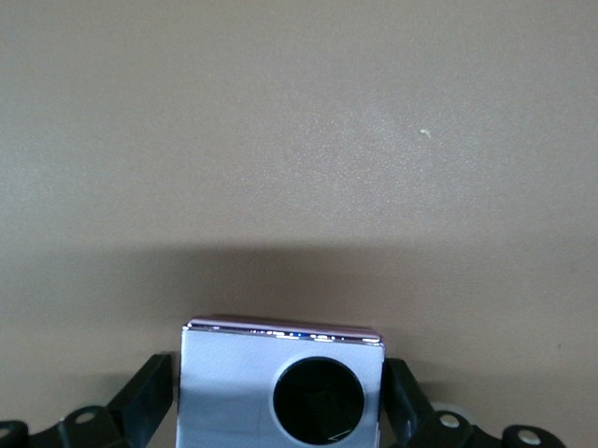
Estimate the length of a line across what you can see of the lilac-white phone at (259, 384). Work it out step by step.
True size ≈ 7.1 cm
Edges: (180, 380), (379, 391)
Size in the image = √((379 − 180)² + (391 − 380)²) = 199 px
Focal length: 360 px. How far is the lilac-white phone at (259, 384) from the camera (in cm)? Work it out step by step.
Depth = focal length × true size / size in the image = 360 × 7.1 / 199 = 12.8 cm
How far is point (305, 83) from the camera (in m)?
0.14
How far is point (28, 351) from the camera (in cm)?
14.7
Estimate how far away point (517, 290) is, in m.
0.14
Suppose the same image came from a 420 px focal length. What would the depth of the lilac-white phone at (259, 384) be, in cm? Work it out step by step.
Depth = focal length × true size / size in the image = 420 × 7.1 / 199 = 15.0 cm
